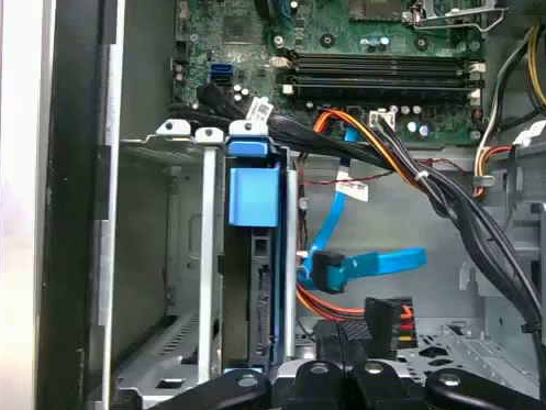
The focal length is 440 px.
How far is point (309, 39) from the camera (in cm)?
34.6
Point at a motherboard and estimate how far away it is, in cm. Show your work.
Position in the image: (316, 7)
Endpoints: (177, 18), (480, 26)
Span in pixels = sqrt((480 - 177)**2 + (26 - 18)**2) = 303 px
Real span ~ 23.5 cm
Depth = focal length * real span / span in pixels = 440 * 23.5 / 303 = 34.1 cm
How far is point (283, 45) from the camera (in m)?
0.34
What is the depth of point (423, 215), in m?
0.36
